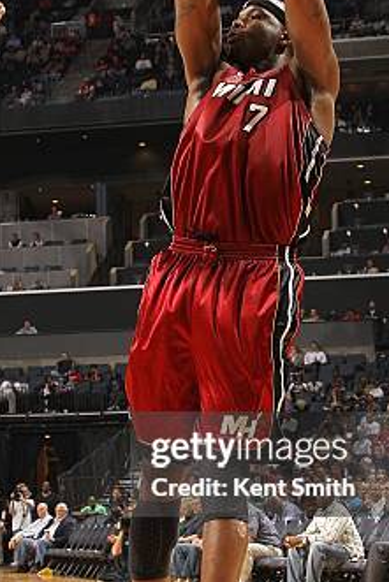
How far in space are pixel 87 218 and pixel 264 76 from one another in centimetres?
3406

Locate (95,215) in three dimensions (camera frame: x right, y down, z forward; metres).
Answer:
(-2.71, -2.09, 38.75)

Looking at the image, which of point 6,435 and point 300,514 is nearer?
point 300,514

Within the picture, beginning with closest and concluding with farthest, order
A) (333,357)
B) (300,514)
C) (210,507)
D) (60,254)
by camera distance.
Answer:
(210,507), (300,514), (333,357), (60,254)

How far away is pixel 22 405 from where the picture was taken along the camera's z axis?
3056 cm

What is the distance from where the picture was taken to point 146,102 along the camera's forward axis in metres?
37.2

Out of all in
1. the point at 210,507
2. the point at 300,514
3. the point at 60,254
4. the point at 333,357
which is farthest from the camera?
the point at 60,254

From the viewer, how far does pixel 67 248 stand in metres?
37.4

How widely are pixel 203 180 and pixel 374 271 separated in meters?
29.3

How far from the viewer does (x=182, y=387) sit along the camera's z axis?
411cm

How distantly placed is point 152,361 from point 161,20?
37416 millimetres

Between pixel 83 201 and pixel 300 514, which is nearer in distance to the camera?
pixel 300 514

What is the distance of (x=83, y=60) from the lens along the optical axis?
4105cm

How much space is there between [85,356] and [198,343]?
3125 centimetres

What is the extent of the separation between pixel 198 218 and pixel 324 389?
2234 centimetres

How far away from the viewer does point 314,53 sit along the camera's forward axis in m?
4.16

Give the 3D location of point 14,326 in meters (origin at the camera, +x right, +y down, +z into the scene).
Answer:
(-4.57, 0.89, 35.82)

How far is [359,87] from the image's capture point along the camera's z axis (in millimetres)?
38201

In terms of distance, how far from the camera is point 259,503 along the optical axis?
15870mm

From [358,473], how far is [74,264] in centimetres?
2294

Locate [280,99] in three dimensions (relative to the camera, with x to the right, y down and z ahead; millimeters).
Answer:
(257, -572, 4186)

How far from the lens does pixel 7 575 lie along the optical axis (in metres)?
22.0

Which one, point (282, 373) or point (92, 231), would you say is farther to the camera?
point (92, 231)
